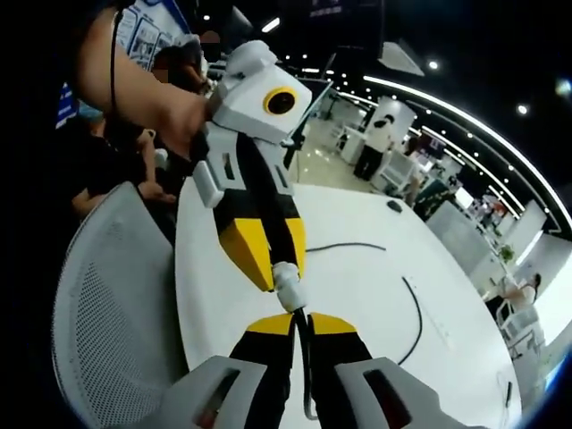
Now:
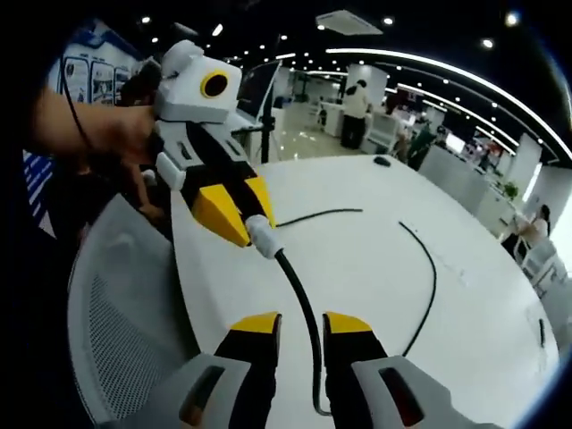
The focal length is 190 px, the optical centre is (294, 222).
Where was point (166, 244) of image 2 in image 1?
[168, 250]
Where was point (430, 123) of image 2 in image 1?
[443, 171]
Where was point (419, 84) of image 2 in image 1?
[443, 132]
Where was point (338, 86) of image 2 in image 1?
[364, 113]
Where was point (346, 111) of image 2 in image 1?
[367, 141]
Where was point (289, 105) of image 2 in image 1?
[313, 120]
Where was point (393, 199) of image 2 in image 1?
[399, 249]
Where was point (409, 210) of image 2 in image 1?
[412, 263]
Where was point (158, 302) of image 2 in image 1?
[150, 312]
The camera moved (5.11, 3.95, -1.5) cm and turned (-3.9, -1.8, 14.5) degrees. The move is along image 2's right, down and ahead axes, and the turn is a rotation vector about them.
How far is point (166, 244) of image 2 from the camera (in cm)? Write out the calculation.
Same point in image 1: (168, 250)
Lens distortion: too large to triangulate
Depth by eye ≈ 33.0 cm
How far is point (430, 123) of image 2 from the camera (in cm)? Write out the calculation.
Same point in image 1: (443, 171)
Lens distortion: too large to triangulate
Depth by eye ≈ 395.0 cm
